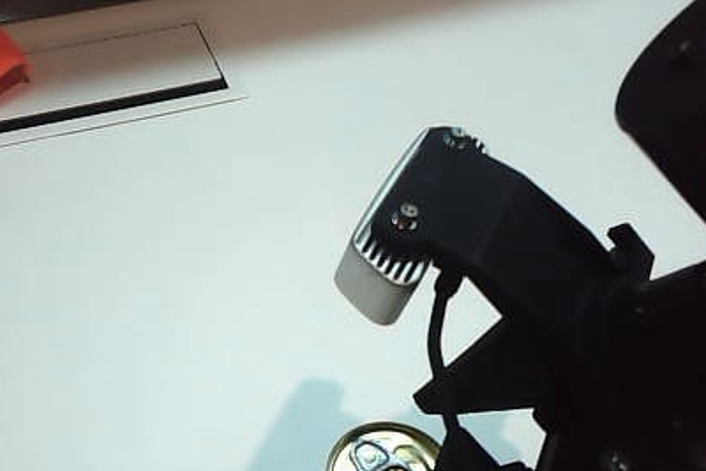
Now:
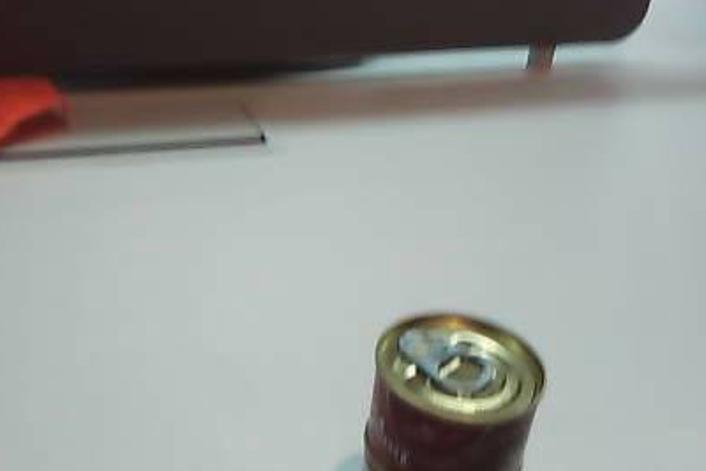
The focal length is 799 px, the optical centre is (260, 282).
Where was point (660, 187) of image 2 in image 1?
[603, 123]
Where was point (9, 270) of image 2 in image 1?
[6, 290]
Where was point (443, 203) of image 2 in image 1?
[397, 163]
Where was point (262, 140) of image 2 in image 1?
[223, 83]
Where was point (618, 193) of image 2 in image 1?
[562, 134]
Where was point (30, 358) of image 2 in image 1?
[41, 397]
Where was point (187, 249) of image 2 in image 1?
[163, 247]
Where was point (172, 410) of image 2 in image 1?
[165, 444]
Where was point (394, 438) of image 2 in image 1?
out of view
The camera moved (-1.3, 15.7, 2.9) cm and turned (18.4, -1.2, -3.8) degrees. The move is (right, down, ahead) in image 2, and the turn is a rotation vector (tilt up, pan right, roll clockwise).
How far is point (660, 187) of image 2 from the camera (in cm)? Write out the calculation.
In image 1: (603, 123)
Lens distortion: small
With the camera's turn undone = (603, 123) rotated by (-18.4, 1.2, 3.8) degrees = (622, 405)
Parallax in y = 405 - 187 = 218 px
Pixels from centre = 405 - 282 = 123 px
Depth = (focal length · move down - pixels from centre · move ahead) / parallax = (799 · 15.7 - 123 · 2.9) / 218 = (12544.3 - 356.7) / 218 = 12187.6 / 218 = 55.9 cm
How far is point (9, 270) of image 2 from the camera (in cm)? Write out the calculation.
In image 1: (6, 290)
Lens distortion: small
With the camera's turn undone = (6, 290) rotated by (-18.4, 1.2, 3.8) degrees = (3, 538)
Parallax in y = 538 - 270 = 268 px
Pixels from centre = 538 - 282 = 256 px
Depth = (focal length · move down - pixels from centre · move ahead) / parallax = (799 · 15.7 - 256 · 2.9) / 268 = (12544.3 - 742.4) / 268 = 11801.9 / 268 = 44.0 cm
